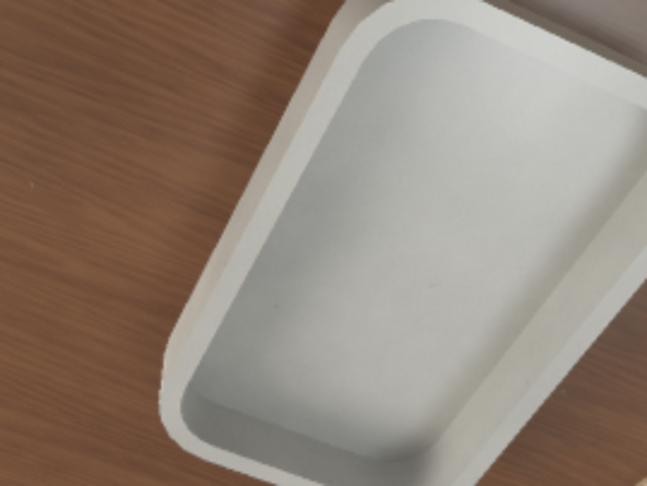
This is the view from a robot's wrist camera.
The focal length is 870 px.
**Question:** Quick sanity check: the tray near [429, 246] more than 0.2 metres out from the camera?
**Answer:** yes

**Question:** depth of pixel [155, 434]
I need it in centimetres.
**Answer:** I'd say 30.7 centimetres.

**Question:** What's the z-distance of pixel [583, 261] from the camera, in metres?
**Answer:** Around 0.277 metres.

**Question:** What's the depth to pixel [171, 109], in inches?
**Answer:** I'd estimate 9.7 inches.

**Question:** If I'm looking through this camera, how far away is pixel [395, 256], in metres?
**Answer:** Around 0.274 metres.

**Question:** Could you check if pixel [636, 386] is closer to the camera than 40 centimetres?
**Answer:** yes

